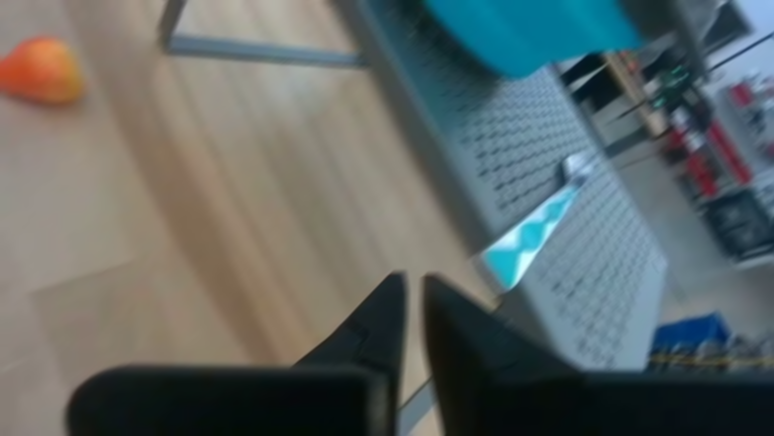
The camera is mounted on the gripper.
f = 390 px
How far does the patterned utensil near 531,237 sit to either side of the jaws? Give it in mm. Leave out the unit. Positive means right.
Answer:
+46
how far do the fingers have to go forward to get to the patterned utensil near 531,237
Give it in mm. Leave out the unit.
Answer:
43
